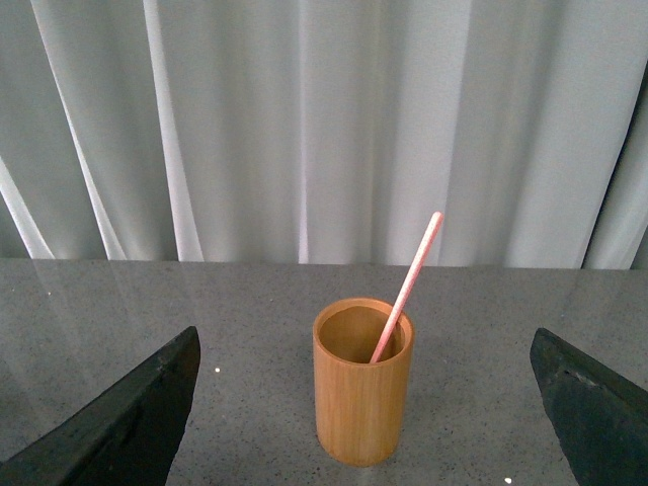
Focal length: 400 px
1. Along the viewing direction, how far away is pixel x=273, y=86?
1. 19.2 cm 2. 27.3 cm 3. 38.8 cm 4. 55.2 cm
4
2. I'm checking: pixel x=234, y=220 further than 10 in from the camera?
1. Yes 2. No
1
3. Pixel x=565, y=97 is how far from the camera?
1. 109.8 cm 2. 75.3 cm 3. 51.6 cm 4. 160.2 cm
3
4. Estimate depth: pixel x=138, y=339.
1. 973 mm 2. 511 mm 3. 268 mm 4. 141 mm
2
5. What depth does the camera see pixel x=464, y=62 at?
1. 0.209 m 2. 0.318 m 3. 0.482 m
3
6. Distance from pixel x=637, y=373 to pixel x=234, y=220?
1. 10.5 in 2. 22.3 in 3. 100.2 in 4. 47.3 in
2
